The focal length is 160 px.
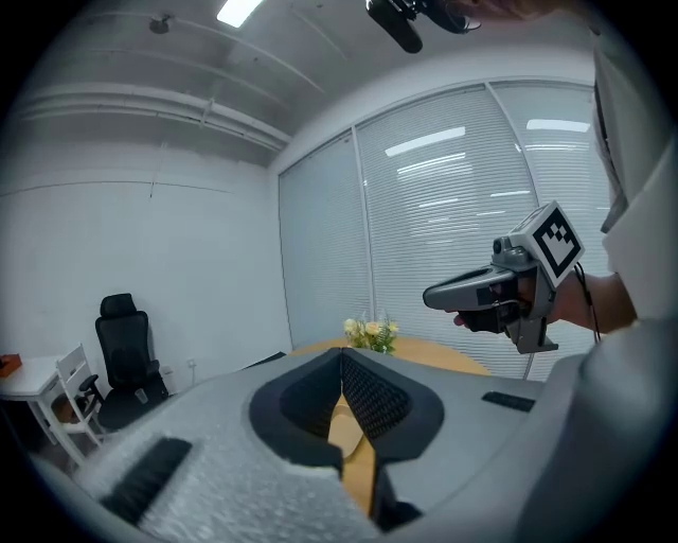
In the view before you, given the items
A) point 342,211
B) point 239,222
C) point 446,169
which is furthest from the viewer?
point 239,222

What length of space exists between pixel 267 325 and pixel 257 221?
1296 mm

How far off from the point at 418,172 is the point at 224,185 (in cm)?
199.9

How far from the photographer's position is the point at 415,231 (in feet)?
3.128

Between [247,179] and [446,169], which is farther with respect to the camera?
[247,179]

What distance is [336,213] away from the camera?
4.321 feet

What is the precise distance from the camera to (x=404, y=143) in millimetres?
919

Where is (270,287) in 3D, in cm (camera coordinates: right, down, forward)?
(-84.8, 22.4, 187.7)

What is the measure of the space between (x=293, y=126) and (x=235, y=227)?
1.482 metres

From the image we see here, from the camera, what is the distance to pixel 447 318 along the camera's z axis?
861 millimetres

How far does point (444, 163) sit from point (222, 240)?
81.93 inches

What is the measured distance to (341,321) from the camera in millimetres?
1360

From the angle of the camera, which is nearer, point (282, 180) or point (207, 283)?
point (207, 283)

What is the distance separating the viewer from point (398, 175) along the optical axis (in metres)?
0.976

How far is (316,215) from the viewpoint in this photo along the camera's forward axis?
4.792ft

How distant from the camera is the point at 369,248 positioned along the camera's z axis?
1143 millimetres

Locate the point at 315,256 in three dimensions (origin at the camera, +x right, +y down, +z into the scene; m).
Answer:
(-0.229, -0.131, 1.498)

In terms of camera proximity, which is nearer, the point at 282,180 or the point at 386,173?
the point at 386,173

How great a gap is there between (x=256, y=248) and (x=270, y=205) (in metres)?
0.613

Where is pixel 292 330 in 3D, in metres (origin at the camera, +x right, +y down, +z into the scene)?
(-0.562, 0.734, 1.827)

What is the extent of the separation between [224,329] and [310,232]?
1.383m

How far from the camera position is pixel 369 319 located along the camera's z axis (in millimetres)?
1187

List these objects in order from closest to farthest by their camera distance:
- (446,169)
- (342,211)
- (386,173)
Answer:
(446,169) → (386,173) → (342,211)
